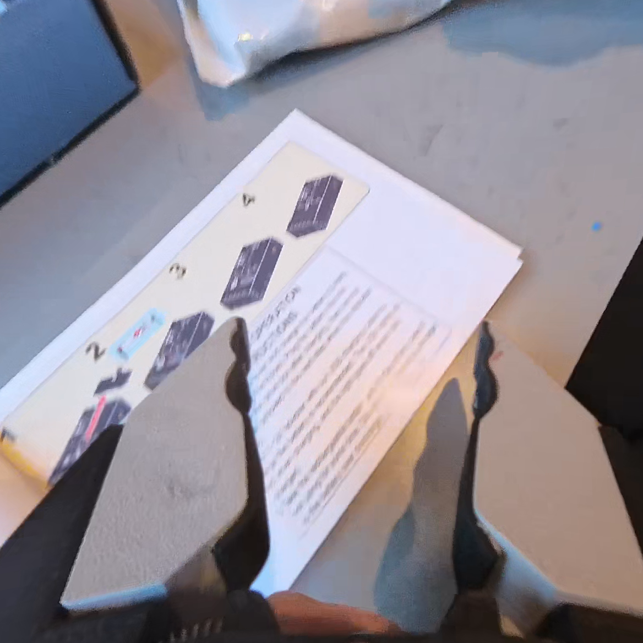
please estimate depth for the surface at (394, 341)
A. 32 cm
B. 18 cm

B

What's the camera depth reading for the surface at (60, 539)?
A. 10 cm
B. 7 cm

B

am i right that the surface at (527, 372) is further from camera than the surface at (610, 399)
A. No
B. Yes

A

If I'm looking through this camera, how far away is the surface at (136, 211)?
A. 22 cm
B. 13 cm

A

Estimate the camera's range to the surface at (184, 83).
A. 16 cm
B. 25 cm

B

i need the depth for the surface at (374, 361)
A. 18 cm
B. 10 cm
C. 33 cm
D. 5 cm

A

